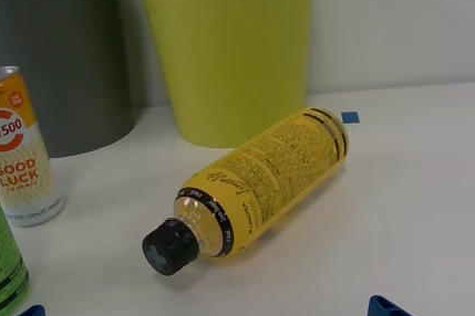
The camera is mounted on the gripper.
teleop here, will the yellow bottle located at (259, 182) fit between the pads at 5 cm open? no
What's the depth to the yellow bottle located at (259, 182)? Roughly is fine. about 0.30 m
